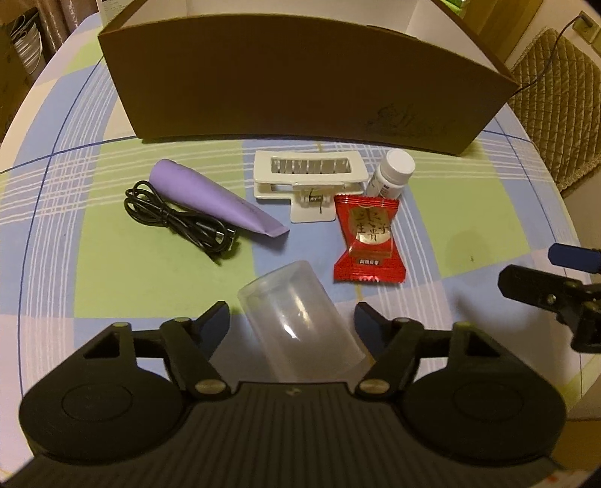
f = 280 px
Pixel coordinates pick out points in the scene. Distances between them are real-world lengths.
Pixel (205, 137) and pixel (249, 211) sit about 11 centimetres from each other.
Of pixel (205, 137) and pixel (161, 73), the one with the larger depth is pixel (205, 137).
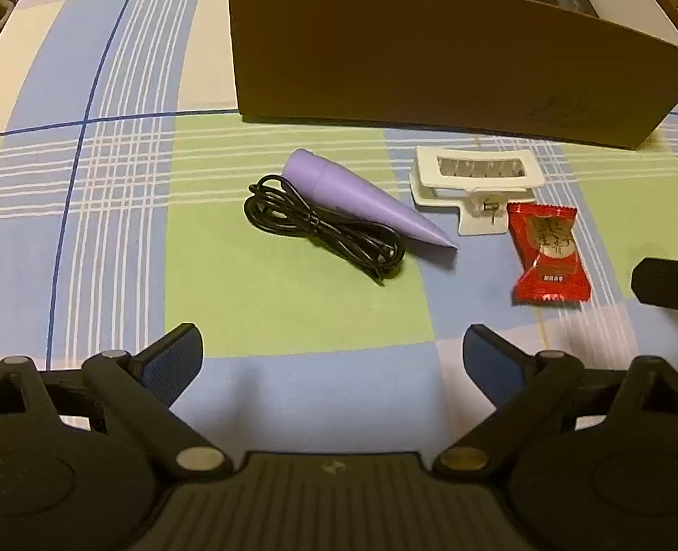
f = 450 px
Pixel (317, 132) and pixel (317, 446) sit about 20 centimetres from each other.
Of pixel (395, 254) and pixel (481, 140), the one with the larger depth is pixel (481, 140).
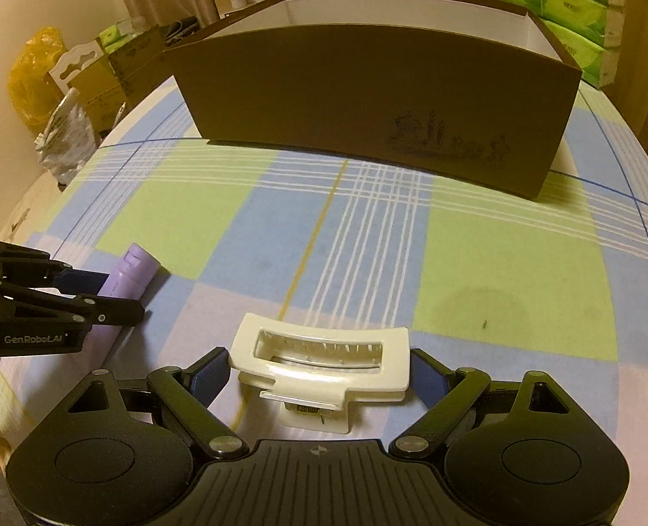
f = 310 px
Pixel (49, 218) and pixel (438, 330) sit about 48 centimetres from each other.
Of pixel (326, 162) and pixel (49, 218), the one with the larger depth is pixel (49, 218).
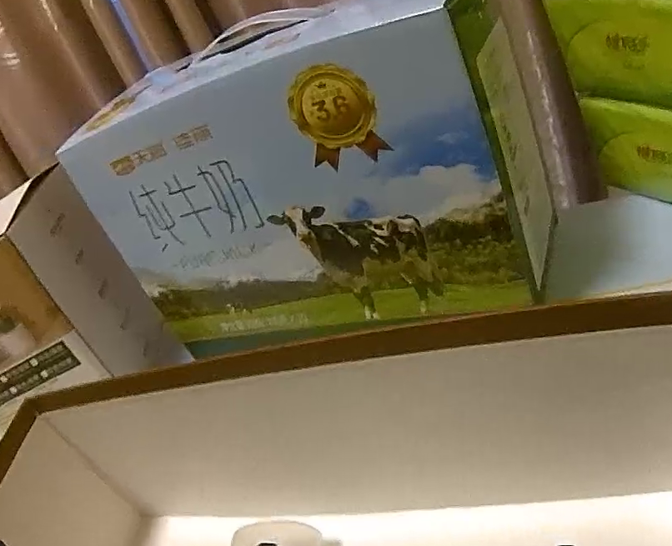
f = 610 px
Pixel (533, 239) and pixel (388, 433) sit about 16 centimetres from each other.
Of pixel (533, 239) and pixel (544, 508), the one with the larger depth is pixel (533, 239).
